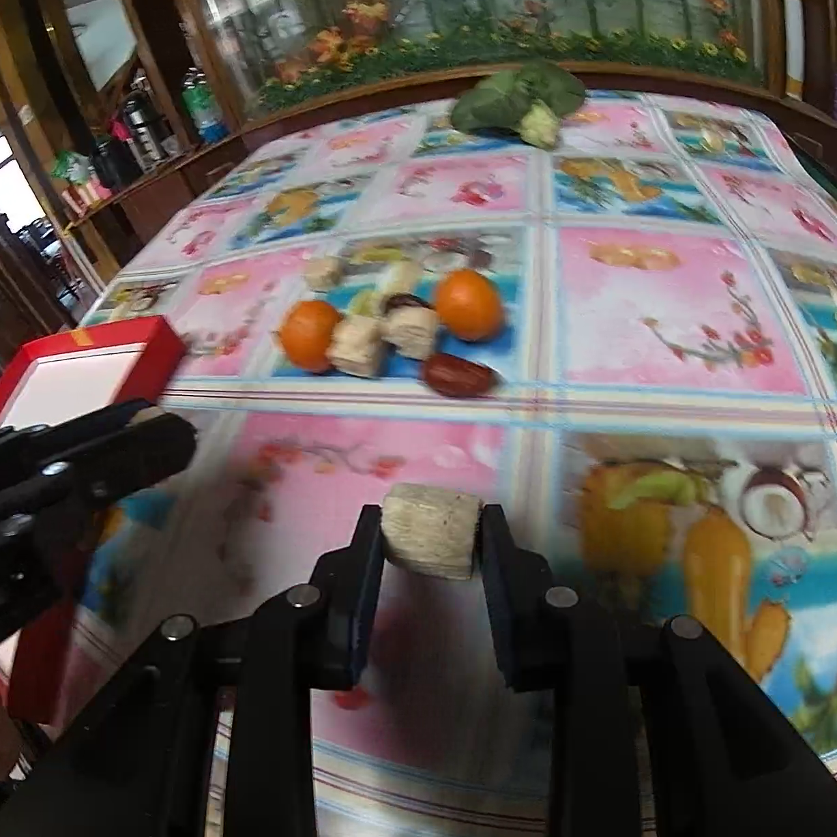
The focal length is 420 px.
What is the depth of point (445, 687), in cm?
10.6
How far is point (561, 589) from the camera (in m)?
0.078
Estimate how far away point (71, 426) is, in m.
0.093
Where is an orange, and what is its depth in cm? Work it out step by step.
Position in the image: (465, 301)
Opposite edges: (452, 271), (485, 338)
Size in pixels = √((485 − 452)² + (338 − 271)²) = 75 px
True size ≈ 3.2 cm
Depth = focal length × true size / size in pixels = 420 × 3.2 / 75 = 17.9 cm
